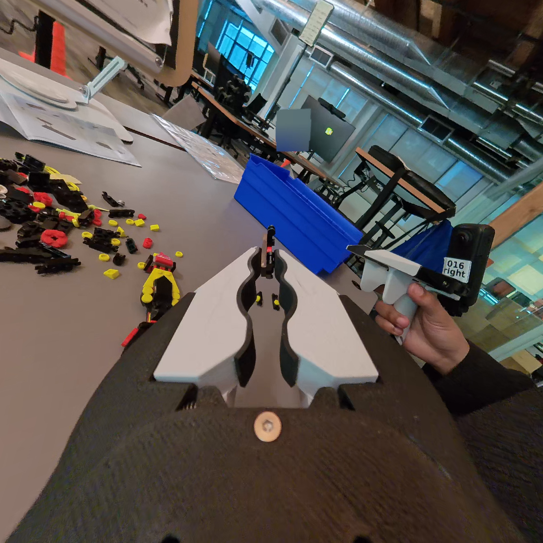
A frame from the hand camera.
Q1. Looking from the camera, how much further away is the point at <459, 320> than the point at <186, 221>? Tell me briefly.
A1. About 328.9 cm.

Q2. Find the distance between the point at <327, 311> and the camera. Tell me briefly.
A2. Estimated at 8.6 cm.

Q3. Estimate, in the real 3D scene, the distance from the point at <42, 83> to the point at <459, 320>. Tell me briefly.
A3. Roughly 481.6 cm.

Q4. I need to know: is the point at <76, 249> over 50 cm from the camera? Answer yes or no.
A4. No.

